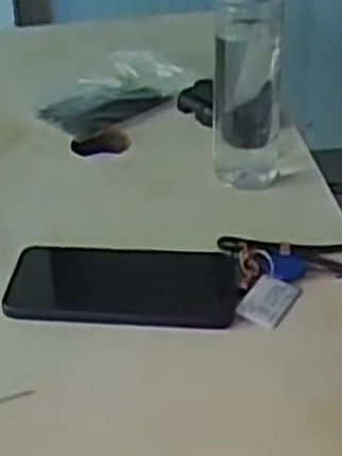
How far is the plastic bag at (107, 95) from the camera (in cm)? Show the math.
Edge pixels: (46, 121), (171, 62)
Physical size ≈ 14.8 cm
Size in pixels = √((171 − 46)² + (121 − 62)²) = 138 px
Focal length ≈ 840 px
Distance from the camera = focal length × physical size ÷ size in pixels = 840 × 14.8 ÷ 138 = 90.1 cm
